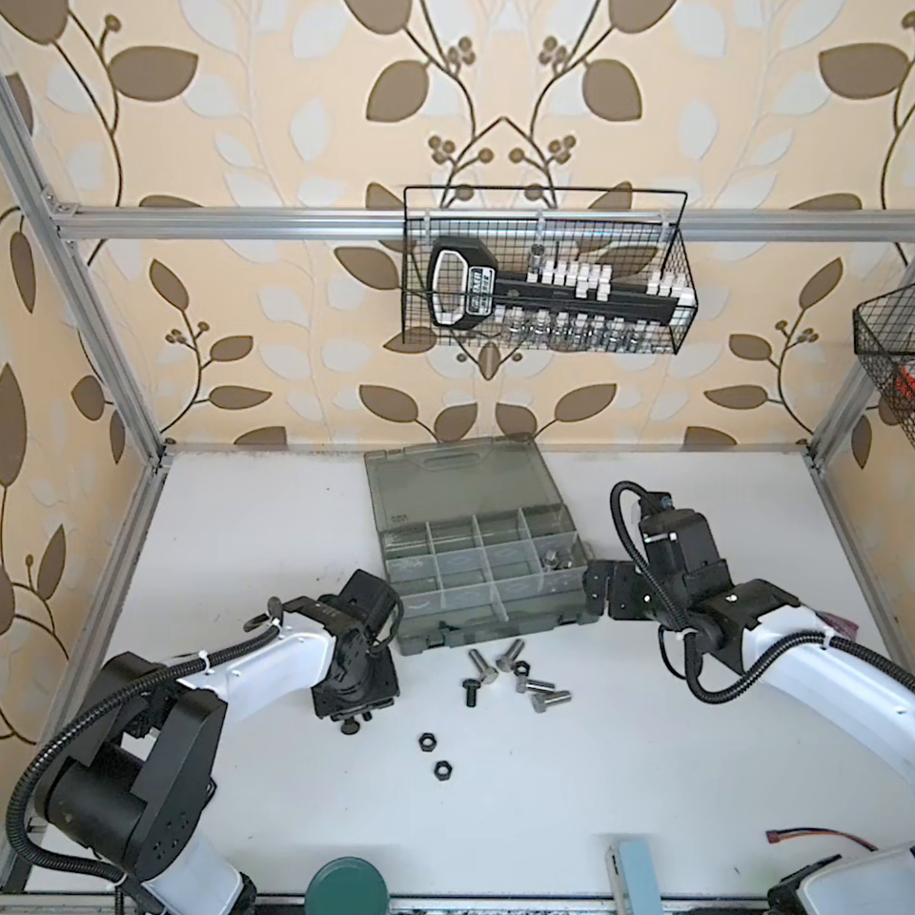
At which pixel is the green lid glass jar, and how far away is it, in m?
(345, 887), 0.697 m
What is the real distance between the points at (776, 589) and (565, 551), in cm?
45.6
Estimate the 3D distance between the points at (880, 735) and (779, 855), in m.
0.40
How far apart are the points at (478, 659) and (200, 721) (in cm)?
54.2
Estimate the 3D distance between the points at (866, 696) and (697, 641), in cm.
14.4
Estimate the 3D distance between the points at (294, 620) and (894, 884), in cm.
53.5
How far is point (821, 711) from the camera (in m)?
0.55
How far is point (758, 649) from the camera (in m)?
0.59
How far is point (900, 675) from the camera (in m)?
0.50
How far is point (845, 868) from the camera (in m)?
0.61
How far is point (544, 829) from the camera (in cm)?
83.2
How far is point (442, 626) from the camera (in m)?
0.99
